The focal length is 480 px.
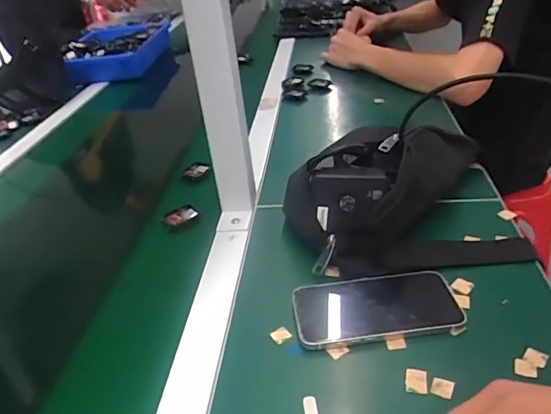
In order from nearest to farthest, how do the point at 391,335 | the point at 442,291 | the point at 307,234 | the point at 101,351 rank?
the point at 391,335, the point at 442,291, the point at 307,234, the point at 101,351

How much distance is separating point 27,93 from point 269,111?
1.966 feet

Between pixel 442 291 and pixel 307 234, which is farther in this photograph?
pixel 307 234

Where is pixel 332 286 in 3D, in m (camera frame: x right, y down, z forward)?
(0.055, 0.076, 0.457)

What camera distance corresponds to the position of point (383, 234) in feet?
1.598

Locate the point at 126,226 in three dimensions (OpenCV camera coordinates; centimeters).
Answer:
(-62.1, 8.2, 199.3)

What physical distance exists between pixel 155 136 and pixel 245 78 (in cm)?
44.9

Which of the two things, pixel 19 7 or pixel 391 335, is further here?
pixel 19 7

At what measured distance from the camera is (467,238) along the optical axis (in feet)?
1.680

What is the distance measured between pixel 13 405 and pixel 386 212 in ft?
2.639

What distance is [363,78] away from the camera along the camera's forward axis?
3.382 feet

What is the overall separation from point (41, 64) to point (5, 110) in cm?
19.6

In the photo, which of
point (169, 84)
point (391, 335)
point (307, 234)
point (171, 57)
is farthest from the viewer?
point (171, 57)

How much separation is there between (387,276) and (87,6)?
2608 millimetres

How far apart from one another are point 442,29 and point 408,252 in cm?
111.4

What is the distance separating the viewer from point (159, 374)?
102.7 centimetres

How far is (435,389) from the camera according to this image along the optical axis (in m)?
0.368

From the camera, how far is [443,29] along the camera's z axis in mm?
1384

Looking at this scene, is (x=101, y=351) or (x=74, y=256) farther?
(x=74, y=256)

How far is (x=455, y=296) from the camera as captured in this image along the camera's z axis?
0.447m

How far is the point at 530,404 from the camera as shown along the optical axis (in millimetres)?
256

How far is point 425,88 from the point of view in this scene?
2.994 feet

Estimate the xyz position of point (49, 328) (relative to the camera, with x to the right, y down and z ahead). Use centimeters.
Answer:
(-104.1, 55.9, 220.1)
